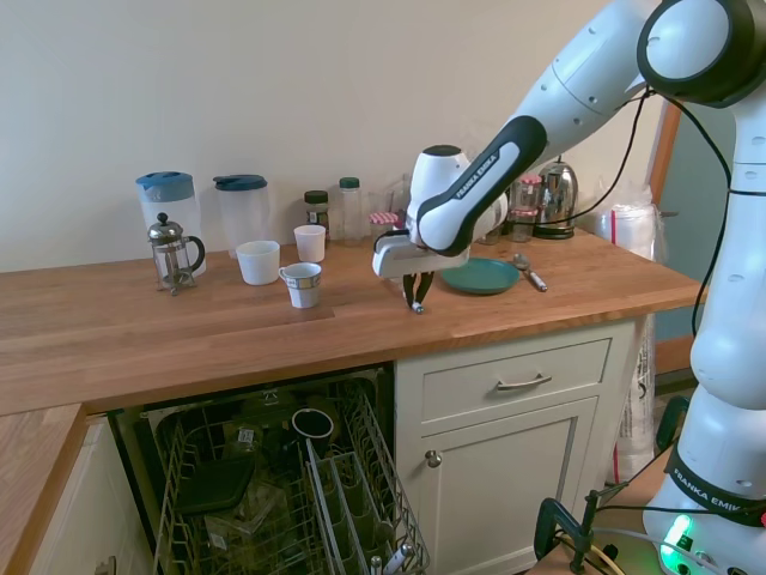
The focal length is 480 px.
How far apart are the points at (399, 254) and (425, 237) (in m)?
0.16
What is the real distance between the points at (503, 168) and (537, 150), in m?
0.05
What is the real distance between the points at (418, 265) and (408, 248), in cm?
5.1
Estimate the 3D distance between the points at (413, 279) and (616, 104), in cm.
49.0
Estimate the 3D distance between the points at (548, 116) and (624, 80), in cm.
9.1
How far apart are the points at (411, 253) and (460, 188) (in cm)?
24.5
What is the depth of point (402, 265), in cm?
92.9
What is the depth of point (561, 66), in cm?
59.3
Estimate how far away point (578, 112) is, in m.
0.60
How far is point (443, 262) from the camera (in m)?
0.96
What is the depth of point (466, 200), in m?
0.70
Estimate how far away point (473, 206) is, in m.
0.69
